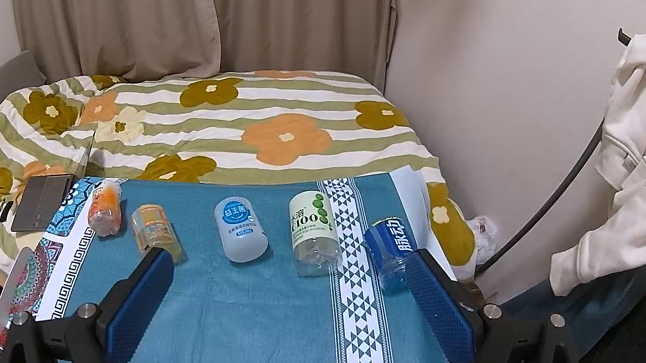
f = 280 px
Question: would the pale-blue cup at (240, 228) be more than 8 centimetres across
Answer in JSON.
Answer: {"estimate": false}

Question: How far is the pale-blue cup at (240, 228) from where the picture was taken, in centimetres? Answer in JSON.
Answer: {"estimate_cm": 34.6}

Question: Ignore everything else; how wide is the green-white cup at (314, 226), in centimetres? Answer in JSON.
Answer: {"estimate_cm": 5.9}

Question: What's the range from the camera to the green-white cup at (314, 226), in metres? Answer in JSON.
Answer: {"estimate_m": 0.348}

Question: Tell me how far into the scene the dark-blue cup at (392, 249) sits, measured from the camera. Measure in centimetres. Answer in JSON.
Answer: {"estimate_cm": 32.4}

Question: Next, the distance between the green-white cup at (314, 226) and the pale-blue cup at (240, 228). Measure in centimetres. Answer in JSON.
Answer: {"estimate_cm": 9.5}

